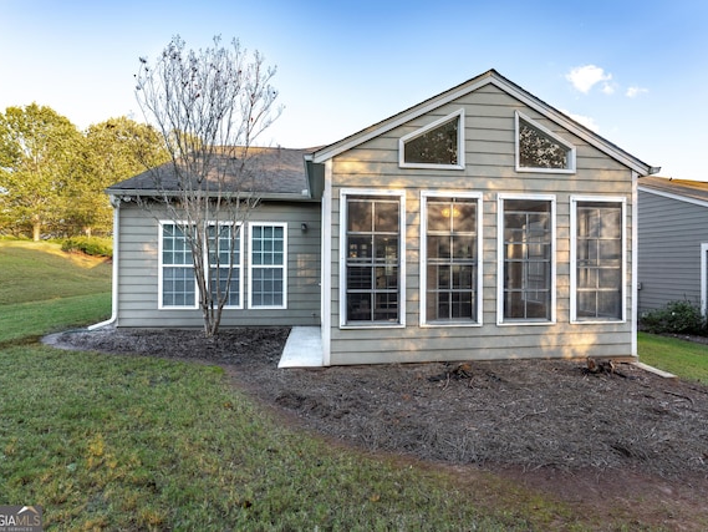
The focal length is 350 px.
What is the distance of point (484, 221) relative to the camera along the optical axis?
5.51m

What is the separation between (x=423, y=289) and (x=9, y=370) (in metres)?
5.93

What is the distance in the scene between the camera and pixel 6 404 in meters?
3.73

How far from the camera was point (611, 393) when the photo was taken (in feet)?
14.1

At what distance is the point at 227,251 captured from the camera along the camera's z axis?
27.4 ft

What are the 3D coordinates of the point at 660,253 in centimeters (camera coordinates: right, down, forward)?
(930, -38, 1045)

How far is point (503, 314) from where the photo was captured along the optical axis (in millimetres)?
5562

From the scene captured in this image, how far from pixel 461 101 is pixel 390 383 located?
4.35m

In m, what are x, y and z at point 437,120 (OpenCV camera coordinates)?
(1.29, -2.25, 5.39)

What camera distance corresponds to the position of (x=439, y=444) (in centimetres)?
305

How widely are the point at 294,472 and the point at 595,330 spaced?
17.8 feet

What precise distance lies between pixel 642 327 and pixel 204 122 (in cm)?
1233

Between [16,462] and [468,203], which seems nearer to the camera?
[16,462]

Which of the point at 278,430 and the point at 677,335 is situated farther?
the point at 677,335

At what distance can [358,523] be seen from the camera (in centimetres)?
204

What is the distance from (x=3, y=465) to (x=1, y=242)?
2633 cm

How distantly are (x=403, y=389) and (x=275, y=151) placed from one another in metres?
9.12

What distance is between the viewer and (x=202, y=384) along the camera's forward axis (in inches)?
180

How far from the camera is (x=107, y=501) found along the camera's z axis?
2.22 metres

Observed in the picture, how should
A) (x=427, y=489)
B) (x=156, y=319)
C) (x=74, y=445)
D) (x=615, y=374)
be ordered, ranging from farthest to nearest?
(x=156, y=319) > (x=615, y=374) > (x=74, y=445) > (x=427, y=489)

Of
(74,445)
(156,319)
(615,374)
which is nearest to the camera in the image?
(74,445)

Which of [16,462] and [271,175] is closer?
[16,462]

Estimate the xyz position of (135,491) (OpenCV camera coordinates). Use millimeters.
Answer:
(-1430, 1473, 2318)
